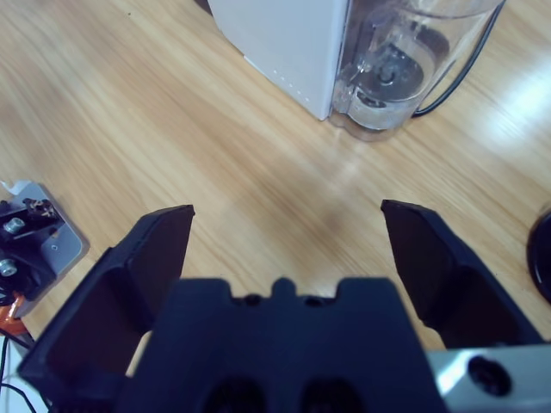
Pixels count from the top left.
the depth at the spot at pixel (512, 63) (cm)? No need to be exact. Reply in plain English.
=> The distance between the lens and the spot at pixel (512, 63) is 27 centimeters.
Camera-to-spot at pixel (463, 120) range (cm)? No need to be exact. Reply in plain English.
=> From where the picture was taken, the spot at pixel (463, 120) is about 27 centimeters away.
Which of these is closer to the viewer: the spot at pixel (456, 125) or the spot at pixel (120, 272)? Reply in plain English.
=> Of the spot at pixel (456, 125) and the spot at pixel (120, 272), the lower depth value goes to the spot at pixel (120, 272).
Of the two, the spot at pixel (391, 61) and the spot at pixel (15, 146), which is closest to the camera? Reply in plain English.
=> Between the spot at pixel (15, 146) and the spot at pixel (391, 61), the nearer to the camera turns out to be the spot at pixel (391, 61).
